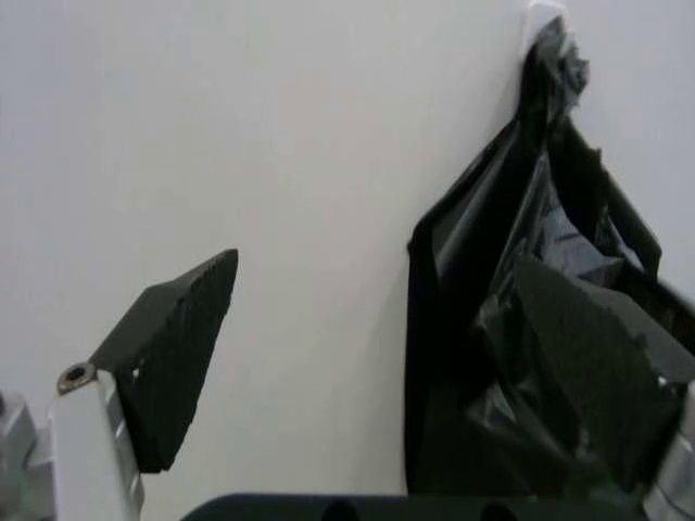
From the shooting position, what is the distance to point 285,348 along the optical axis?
38.3cm

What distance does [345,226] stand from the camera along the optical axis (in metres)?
0.375

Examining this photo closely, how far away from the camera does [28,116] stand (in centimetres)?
28.4

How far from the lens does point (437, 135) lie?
383 millimetres

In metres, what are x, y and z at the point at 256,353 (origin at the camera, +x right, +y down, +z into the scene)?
(-0.096, 0.072, 0.375)

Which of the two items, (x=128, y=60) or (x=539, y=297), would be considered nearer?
(x=539, y=297)

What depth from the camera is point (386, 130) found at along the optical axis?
14.45 inches

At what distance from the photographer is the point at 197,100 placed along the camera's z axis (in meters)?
0.315

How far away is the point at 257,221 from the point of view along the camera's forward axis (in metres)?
0.350

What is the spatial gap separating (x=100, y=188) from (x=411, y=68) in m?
0.307

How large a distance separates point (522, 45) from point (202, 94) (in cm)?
34.1

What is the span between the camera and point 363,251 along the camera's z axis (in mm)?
386

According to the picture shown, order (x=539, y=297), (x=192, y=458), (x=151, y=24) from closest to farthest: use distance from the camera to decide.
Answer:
1. (x=539, y=297)
2. (x=151, y=24)
3. (x=192, y=458)

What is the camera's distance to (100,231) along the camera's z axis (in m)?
0.314

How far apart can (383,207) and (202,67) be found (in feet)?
0.665

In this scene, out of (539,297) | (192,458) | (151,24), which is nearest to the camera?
(539,297)

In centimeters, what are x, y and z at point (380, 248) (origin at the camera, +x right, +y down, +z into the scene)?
(3.8, -1.3, 39.0)

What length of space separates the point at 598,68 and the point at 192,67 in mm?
455

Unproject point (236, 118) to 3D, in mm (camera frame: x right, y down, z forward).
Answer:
(-103, -102, 327)

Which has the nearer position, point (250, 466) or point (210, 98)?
point (210, 98)

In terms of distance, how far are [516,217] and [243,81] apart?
30.0 centimetres

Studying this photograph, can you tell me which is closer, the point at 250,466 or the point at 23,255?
the point at 23,255

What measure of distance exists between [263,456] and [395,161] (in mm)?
289
